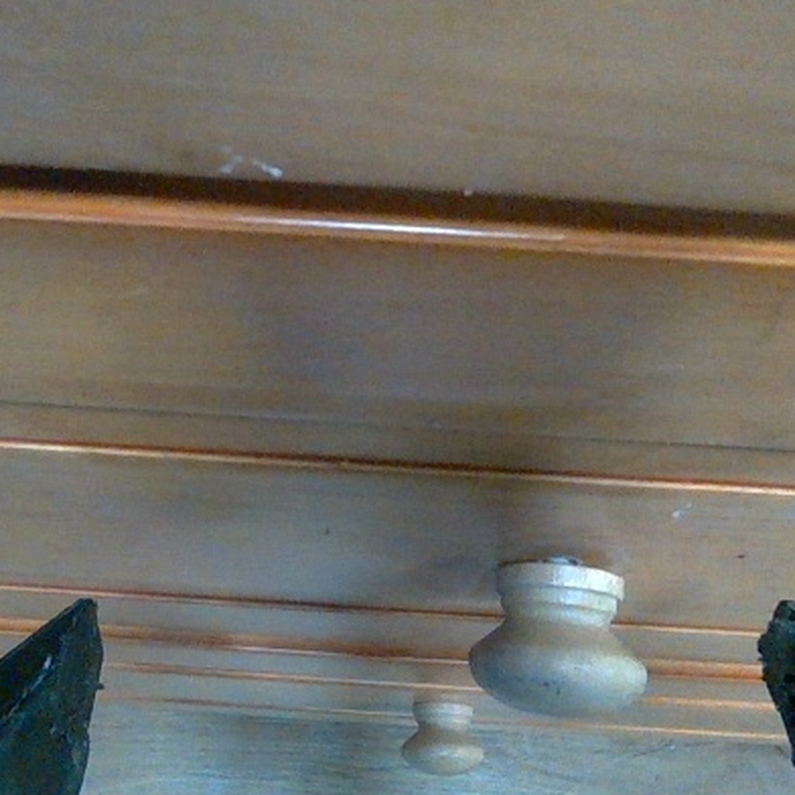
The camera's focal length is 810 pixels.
Can you see if the knob seen at x=556, y=662 is left of the fingertips? No
What distance is the knob seen at x=556, y=662 from the camera at, in centimeters? 10.2 centimetres
